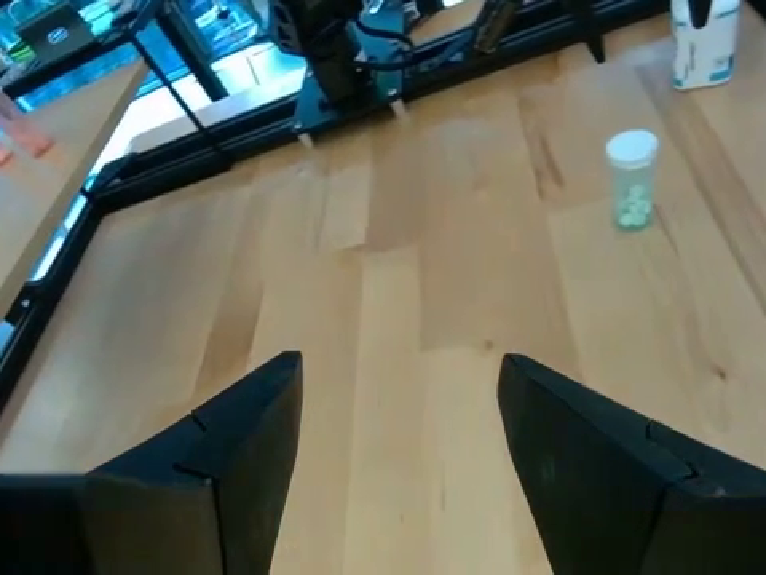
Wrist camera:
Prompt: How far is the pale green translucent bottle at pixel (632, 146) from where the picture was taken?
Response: 29.5 centimeters from the camera.

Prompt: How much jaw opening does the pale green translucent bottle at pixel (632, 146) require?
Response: Somewhere near 2.2 centimeters.

